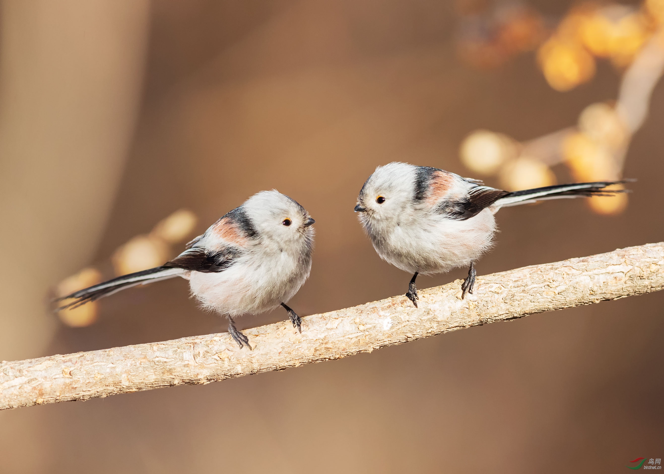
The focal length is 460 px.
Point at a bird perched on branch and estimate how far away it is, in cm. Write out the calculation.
Pixel: (442, 216)
Edges: (362, 224), (623, 190)
Size in pixels = sqrt((623 - 362)**2 + (224 - 190)**2) = 263 px
Physical size ~ 11.8 cm
Depth = focal length * physical size / size in pixels = 460 * 11.8 / 263 = 20.6 cm
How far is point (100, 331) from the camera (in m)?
0.264
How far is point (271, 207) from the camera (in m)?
0.204
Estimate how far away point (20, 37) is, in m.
0.246
